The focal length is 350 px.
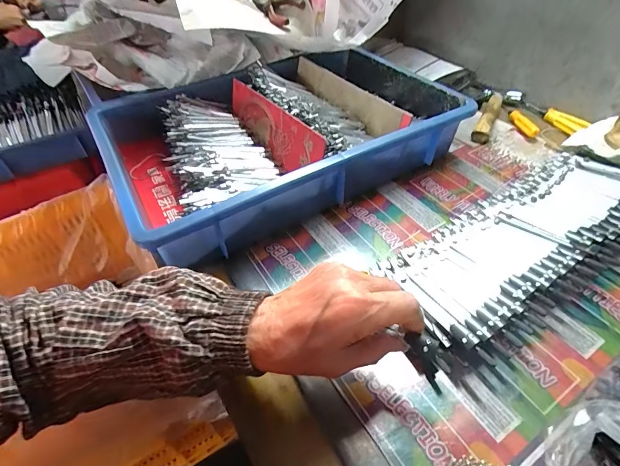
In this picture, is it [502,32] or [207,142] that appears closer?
[207,142]

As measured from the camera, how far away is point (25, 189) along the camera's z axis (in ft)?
2.54

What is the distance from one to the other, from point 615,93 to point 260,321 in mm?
573

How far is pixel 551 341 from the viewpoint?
0.31 m

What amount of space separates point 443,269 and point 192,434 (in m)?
0.67

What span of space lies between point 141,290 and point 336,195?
0.23 metres

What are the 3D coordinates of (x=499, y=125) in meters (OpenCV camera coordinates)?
(0.292, -0.165, 0.540)

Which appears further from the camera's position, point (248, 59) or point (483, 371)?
point (248, 59)

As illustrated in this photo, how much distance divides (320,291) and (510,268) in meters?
0.21

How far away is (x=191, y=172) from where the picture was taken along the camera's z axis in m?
0.43

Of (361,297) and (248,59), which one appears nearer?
(361,297)

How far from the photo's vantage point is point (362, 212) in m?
0.42

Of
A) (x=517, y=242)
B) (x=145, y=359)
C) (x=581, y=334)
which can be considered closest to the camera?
(x=145, y=359)

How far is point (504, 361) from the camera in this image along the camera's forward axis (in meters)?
0.29

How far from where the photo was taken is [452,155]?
19.68 inches

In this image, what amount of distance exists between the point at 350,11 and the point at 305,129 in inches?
9.65

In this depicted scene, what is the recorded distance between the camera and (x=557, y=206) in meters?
0.39

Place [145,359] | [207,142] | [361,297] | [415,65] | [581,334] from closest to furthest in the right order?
[361,297], [145,359], [581,334], [207,142], [415,65]

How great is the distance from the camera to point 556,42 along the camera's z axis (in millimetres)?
516

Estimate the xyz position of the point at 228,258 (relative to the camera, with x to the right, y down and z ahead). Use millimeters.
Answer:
(-86, 26, 369)

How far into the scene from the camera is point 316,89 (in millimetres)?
541

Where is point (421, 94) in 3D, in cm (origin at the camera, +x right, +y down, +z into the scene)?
(16.1, -20.0, 50.6)

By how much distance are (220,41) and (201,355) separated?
444mm
